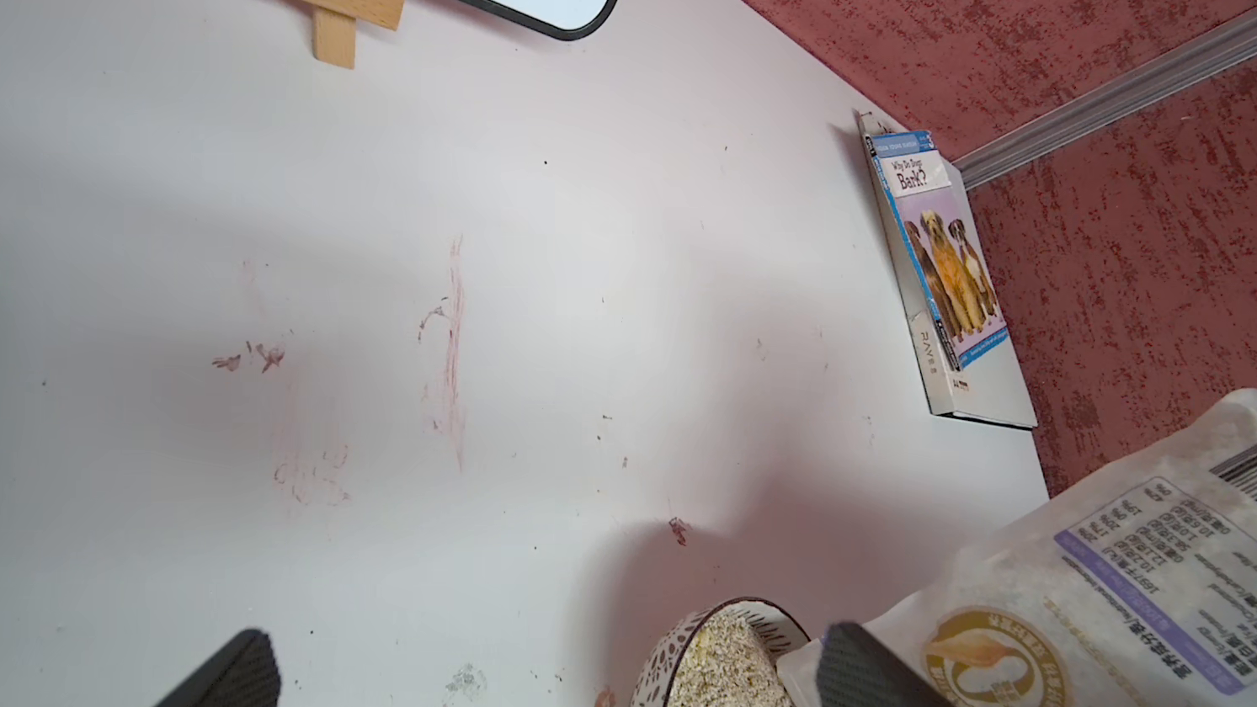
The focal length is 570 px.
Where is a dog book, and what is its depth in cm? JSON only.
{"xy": [950, 298], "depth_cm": 56.1}
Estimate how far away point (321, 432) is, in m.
0.23
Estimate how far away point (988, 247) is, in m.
0.79
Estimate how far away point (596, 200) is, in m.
0.36
